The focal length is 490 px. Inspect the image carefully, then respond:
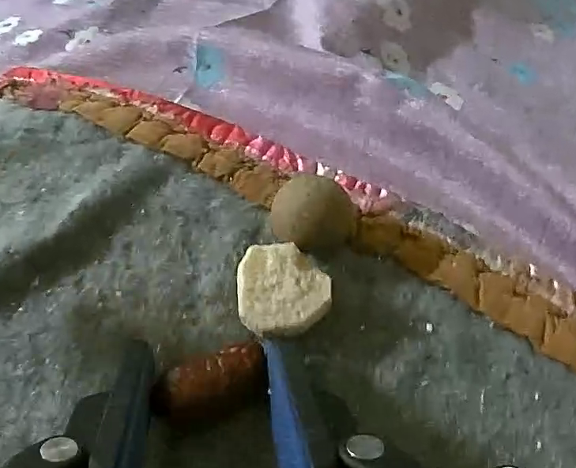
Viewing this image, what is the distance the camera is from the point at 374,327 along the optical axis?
0.437 feet

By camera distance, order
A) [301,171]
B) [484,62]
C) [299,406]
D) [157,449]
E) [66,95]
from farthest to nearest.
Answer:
[484,62], [66,95], [301,171], [157,449], [299,406]

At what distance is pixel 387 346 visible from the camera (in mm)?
130

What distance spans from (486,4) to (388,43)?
104 millimetres

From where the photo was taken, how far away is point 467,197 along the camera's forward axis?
0.16m

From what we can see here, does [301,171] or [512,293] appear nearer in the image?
[512,293]

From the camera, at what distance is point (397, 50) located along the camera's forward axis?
21.0 centimetres

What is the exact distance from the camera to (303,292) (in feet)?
0.39

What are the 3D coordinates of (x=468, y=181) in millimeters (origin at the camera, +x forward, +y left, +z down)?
(162, -63, -18)

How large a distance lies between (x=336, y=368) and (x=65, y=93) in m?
0.15

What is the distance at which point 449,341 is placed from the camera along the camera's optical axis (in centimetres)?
13.0

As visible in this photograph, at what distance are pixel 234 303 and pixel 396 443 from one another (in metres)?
0.06

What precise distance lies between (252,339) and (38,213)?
8.6 centimetres

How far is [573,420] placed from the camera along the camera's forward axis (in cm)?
11.6

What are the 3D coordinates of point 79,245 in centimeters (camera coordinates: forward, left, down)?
(14.4, 6.6, 0.4)

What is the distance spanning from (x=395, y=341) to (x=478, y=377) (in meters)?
0.03

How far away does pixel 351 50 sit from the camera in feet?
0.65

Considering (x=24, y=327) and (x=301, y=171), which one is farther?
(x=301, y=171)

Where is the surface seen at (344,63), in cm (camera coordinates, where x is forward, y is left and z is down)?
(17.7, -2.3, -6.4)

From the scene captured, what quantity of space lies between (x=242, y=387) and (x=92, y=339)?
0.155 feet

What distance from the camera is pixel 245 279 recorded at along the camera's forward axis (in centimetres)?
12.4

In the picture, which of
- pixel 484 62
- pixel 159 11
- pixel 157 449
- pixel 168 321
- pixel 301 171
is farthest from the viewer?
pixel 159 11

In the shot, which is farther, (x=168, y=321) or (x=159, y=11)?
(x=159, y=11)
